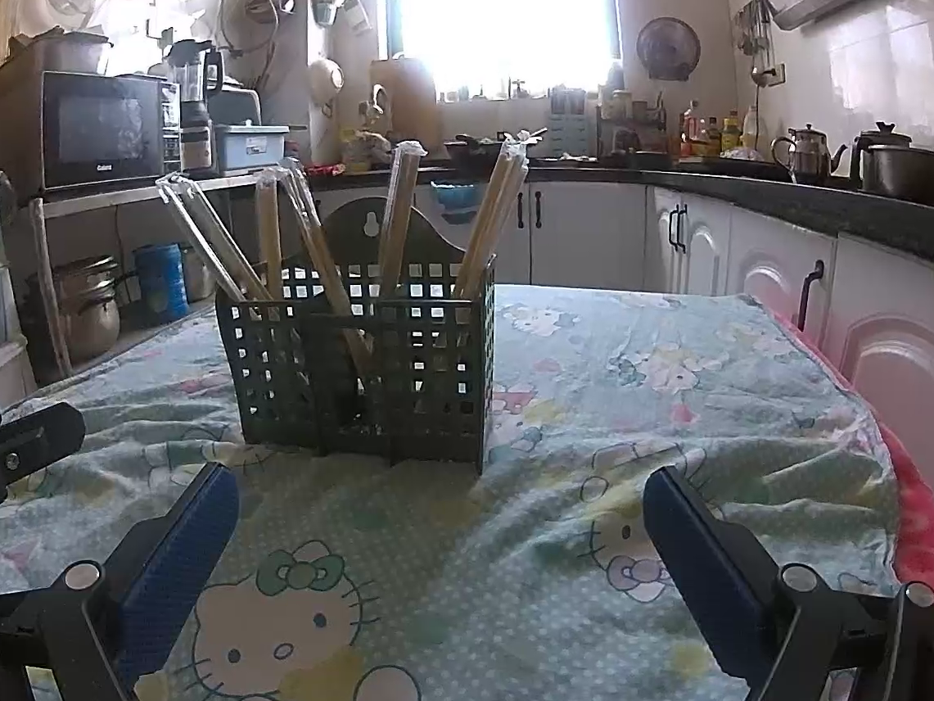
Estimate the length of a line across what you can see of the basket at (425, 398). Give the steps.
Real span ≈ 17.5 cm
Opposite edges: (343, 451), (369, 198)
Span in the image = sqrt((369 - 343)^2 + (451 - 198)^2) = 254 px
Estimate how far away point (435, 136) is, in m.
2.158
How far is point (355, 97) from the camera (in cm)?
216.8
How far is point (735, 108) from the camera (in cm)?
179.7
